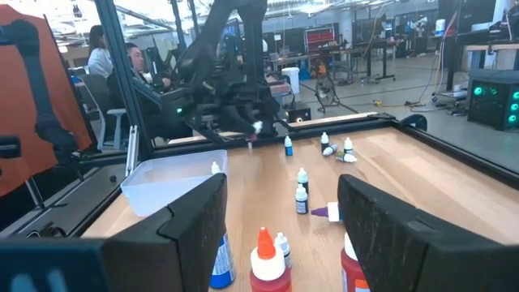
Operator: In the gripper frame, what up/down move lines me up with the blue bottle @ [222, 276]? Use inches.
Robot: down by 7.5in
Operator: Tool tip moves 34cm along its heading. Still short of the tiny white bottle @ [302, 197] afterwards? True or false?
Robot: false
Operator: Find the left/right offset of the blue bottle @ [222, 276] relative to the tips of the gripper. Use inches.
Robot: left by 2.1in
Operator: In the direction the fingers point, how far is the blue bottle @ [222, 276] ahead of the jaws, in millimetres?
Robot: ~129mm
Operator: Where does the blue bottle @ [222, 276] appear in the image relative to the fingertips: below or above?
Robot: below
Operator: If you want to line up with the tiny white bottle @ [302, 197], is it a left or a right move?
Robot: right
